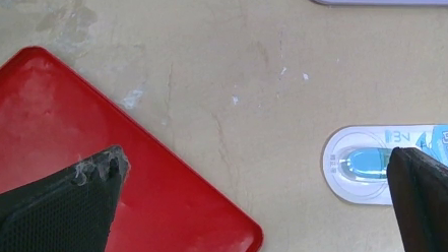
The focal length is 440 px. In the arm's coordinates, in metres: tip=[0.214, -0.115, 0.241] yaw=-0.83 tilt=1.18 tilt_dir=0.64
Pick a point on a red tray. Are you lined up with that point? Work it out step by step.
Red tray: at (36, 121)
Going straight down, the gripper lands at: (211, 201)
Error right in the image: about -0.141 m
Error up in the image: about 0.057 m
Image right, in the arm's axes = (cos(yaw), sin(yaw)) = (cos(-0.83), sin(-0.83)) = (0.675, -0.738)
Image up, in the arm's axes = (-sin(yaw), cos(yaw)) = (0.738, 0.675)
Move = error right * image right + error up * image up = -0.141 * (0.675, -0.738) + 0.057 * (0.738, 0.675) = (-0.053, 0.143) m
New position = tip + move = (0.214, -0.115) + (-0.053, 0.143) = (0.161, 0.028) m
Distance to move = sqrt((-0.053)^2 + 0.143^2) = 0.153 m
Lined up (within 0.02 m)? 0.153 >= 0.02, so no
